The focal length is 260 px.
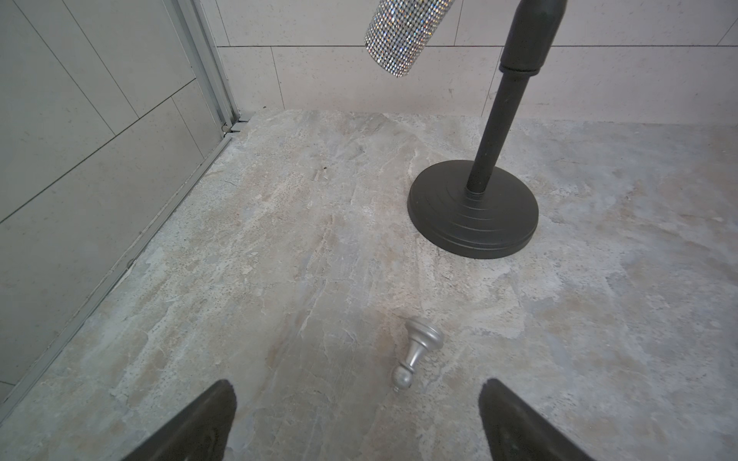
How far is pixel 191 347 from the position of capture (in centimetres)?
17.2

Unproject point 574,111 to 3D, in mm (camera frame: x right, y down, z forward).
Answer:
(284, -160, 336)

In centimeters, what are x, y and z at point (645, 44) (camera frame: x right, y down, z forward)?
(32.6, -21.1, 29.2)

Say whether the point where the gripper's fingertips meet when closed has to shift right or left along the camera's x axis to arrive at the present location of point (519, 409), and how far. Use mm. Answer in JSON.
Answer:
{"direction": "right", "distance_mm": 46}

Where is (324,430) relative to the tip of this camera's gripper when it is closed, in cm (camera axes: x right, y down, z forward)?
(-1.8, 4.6, 4.6)

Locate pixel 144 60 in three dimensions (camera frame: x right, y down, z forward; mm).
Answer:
(-223, -179, 269)

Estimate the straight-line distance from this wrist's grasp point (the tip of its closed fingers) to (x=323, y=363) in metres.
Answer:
0.074

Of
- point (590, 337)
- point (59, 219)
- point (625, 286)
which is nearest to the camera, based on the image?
point (590, 337)

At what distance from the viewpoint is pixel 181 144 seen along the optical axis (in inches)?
12.45

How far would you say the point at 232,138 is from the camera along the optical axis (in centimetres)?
34.8

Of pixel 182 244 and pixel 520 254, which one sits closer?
pixel 520 254

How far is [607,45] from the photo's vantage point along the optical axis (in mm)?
298

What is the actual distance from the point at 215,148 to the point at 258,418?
33.1 centimetres

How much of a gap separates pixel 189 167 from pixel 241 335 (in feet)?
0.827

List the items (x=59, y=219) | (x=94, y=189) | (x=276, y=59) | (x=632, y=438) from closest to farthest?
1. (x=632, y=438)
2. (x=59, y=219)
3. (x=94, y=189)
4. (x=276, y=59)

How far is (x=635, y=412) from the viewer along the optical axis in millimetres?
140

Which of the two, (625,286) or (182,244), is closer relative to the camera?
(625,286)

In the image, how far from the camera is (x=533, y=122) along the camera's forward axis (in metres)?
0.327

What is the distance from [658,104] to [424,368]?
1.459 ft

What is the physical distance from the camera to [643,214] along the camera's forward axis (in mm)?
226

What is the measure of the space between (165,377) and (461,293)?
0.204 meters

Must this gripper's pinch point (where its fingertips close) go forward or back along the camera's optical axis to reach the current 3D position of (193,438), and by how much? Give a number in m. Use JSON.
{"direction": "back", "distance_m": 0.025}

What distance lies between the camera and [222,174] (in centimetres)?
29.5

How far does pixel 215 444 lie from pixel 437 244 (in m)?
0.183

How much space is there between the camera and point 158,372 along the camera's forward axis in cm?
16.3

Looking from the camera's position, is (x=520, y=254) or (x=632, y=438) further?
(x=520, y=254)
